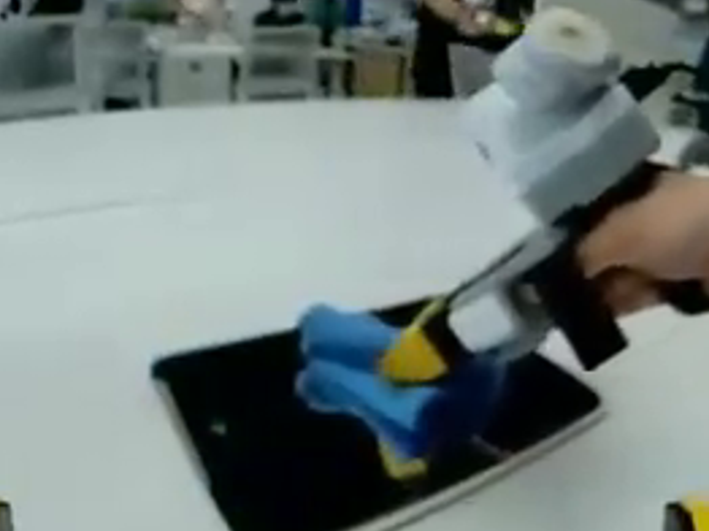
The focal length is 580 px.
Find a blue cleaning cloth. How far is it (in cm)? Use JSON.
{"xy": [415, 418], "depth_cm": 28.0}
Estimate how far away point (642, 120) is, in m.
0.20
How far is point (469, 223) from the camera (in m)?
0.61
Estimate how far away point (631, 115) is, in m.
0.20
